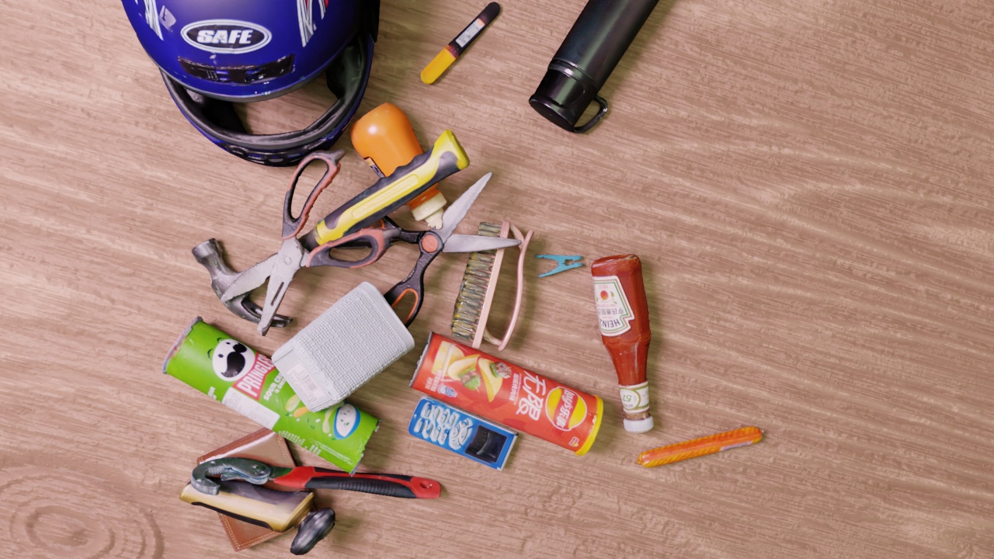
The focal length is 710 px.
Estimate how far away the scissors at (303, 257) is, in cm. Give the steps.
Edge pixels: (257, 323), (397, 231)
Physical span across the line of sight ≈ 17.6 cm
Apparent span = sqrt((397 - 257)^2 + (323 - 231)^2) = 168 px
Depth = focal length * physical span / apparent span = 710 * 17.6 / 168 = 74.4 cm
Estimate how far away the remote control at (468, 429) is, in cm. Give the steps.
Edge pixels: (413, 412), (510, 452)
Physical span across the line of sight ≈ 12.4 cm
Apparent span = sqrt((510 - 413)^2 + (452 - 412)^2) = 105 px
Depth = focal length * physical span / apparent span = 710 * 12.4 / 105 = 83.8 cm
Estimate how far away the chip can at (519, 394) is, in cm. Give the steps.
Edge pixels: (419, 360), (598, 430)
Physical span across the line of sight ≈ 22.0 cm
Apparent span = sqrt((598 - 419)^2 + (430 - 360)^2) = 192 px
Depth = focal length * physical span / apparent span = 710 * 22.0 / 192 = 81.4 cm
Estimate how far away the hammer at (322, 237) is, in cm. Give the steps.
Edge pixels: (215, 293), (457, 139)
Physical span across the line of sight ≈ 30.8 cm
Apparent span = sqrt((457 - 215)^2 + (293 - 139)^2) = 287 px
Depth = focal length * physical span / apparent span = 710 * 30.8 / 287 = 76.2 cm
